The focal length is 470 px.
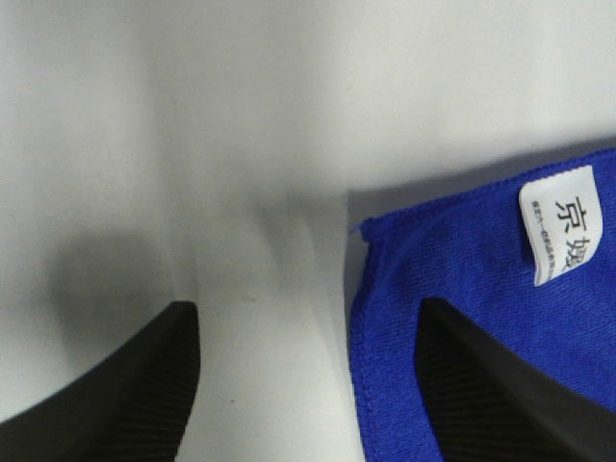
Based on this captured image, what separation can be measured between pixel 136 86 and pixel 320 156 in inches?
1.99

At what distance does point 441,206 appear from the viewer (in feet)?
0.438

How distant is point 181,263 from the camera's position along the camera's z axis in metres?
0.129

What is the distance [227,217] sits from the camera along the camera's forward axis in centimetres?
12.9

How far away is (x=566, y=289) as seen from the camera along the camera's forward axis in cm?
15.4

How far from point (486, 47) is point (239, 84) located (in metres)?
0.072

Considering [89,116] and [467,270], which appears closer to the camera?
[89,116]

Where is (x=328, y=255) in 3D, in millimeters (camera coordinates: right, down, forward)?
(7, 13, 139)

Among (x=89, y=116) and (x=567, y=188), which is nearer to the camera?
(x=89, y=116)

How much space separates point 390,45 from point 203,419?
119 mm

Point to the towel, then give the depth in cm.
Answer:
(452,289), 14.4 cm

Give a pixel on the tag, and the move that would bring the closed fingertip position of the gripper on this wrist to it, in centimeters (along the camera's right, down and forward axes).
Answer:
(564, 225), offset (7.5, -2.7, 1.9)

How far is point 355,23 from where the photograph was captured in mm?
127

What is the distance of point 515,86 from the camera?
0.468ft

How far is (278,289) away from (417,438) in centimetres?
6.9

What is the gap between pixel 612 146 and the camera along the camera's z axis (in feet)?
0.511

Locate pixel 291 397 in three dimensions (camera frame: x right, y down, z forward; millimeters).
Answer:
(-5, 57, 146)

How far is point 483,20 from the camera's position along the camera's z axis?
136 mm
